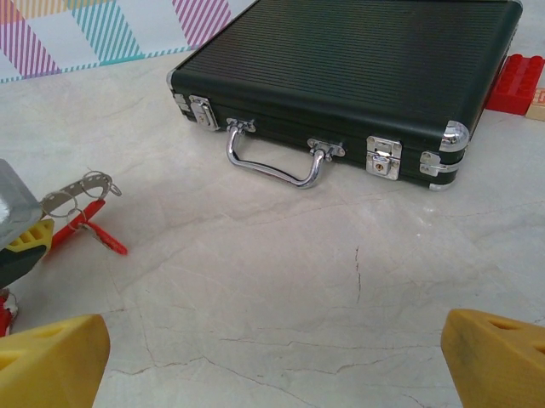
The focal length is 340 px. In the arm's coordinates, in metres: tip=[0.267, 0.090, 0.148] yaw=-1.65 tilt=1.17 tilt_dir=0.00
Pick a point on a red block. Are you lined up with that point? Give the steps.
Red block: pixel (514, 84)
Spot straight below the gripper: below the picture
Gap right in the picture ≈ 0.207 m
Gap up in the picture ≈ 0.247 m
Picture right, in the arm's axes = (cos(yaw), sin(yaw)) = (cos(-1.65), sin(-1.65)) = (-0.079, -0.997)
Picture up, in the arm's axes = (-sin(yaw), cos(yaw)) = (0.997, -0.079)
Move = gap right * picture right + gap up * picture up = 0.207 * (-0.079, -0.997) + 0.247 * (0.997, -0.079) = (0.230, -0.226) m
Goal = tip + move = (0.267, 0.090) + (0.230, -0.226) = (0.497, -0.136) m
Length of the move = sqrt(0.230^2 + (-0.226)^2) = 0.322 m
Lined up (within 0.02 m)? 0.322 >= 0.02, so no
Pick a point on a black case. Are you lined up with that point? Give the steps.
Black case: pixel (357, 59)
Spot straight below the gripper: below the picture
Gap right in the picture ≈ 0.068 m
Gap up in the picture ≈ 0.261 m
Picture right, in the arm's axes = (cos(yaw), sin(yaw)) = (cos(-1.65), sin(-1.65)) = (-0.079, -0.997)
Picture up, in the arm's axes = (-sin(yaw), cos(yaw)) = (0.997, -0.079)
Move = gap right * picture right + gap up * picture up = 0.068 * (-0.079, -0.997) + 0.261 * (0.997, -0.079) = (0.255, -0.088) m
Goal = tip + move = (0.267, 0.090) + (0.255, -0.088) = (0.522, 0.002) m
Length of the move = sqrt(0.255^2 + (-0.088)^2) = 0.270 m
Lined up (within 0.02 m)? 0.270 >= 0.02, so no
